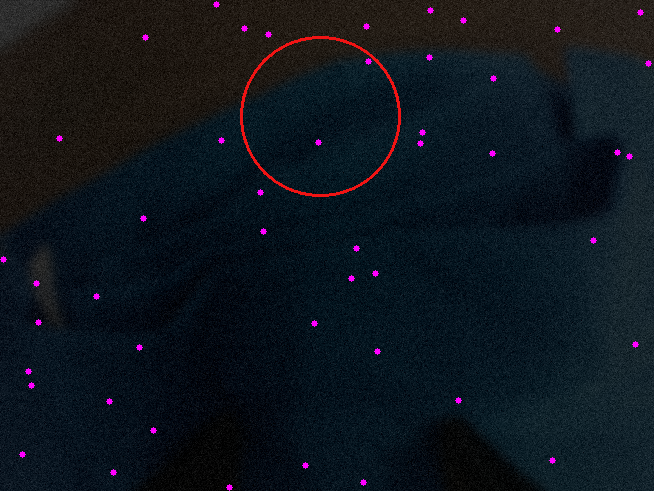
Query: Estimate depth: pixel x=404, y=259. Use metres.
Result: 0.087 metres
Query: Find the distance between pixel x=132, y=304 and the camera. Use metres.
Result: 0.093 metres
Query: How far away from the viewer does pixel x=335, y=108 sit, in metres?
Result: 0.099 metres
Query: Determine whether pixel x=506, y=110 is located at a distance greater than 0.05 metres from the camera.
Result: Yes
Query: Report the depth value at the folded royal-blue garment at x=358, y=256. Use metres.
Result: 0.089 metres
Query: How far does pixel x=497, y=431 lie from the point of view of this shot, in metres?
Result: 0.085 metres
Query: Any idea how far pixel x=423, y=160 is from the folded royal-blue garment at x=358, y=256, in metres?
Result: 0.033 metres
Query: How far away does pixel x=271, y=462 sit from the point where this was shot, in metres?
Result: 0.091 metres
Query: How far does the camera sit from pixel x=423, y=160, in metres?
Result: 0.092 metres
